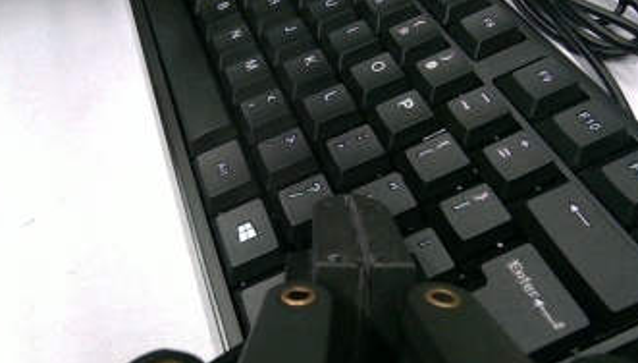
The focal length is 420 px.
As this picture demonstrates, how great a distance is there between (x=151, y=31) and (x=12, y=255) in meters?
0.10

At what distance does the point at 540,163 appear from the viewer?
114 mm

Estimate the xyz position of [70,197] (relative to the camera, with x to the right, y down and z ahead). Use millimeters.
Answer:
(-94, 6, 154)

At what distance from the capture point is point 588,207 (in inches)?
4.17

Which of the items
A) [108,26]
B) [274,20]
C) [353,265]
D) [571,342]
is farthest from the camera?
[108,26]

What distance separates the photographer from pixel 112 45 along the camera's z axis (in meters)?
0.20

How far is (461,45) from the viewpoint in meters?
0.14

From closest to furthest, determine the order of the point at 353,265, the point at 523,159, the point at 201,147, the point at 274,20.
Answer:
the point at 353,265 → the point at 523,159 → the point at 201,147 → the point at 274,20

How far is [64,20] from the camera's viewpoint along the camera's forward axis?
0.696ft

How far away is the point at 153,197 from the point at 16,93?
3.97 inches

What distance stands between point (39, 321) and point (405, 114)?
5.24 inches

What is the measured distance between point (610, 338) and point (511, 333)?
0.82 inches

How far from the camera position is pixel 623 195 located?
0.11m

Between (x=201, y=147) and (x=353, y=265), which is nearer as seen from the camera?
(x=353, y=265)

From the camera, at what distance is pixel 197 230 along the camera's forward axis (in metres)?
0.12

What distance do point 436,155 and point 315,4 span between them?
80 mm

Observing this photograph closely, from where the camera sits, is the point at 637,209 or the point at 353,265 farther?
the point at 637,209

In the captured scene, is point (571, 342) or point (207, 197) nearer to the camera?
point (571, 342)

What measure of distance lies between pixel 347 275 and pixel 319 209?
0.02 metres

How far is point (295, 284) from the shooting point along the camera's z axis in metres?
0.07

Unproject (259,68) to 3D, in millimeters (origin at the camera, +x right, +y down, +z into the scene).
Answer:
(-21, -40, 149)

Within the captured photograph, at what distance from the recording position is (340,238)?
75 millimetres

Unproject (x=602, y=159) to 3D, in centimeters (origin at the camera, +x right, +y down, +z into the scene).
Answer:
(7.6, -0.6, 11.5)
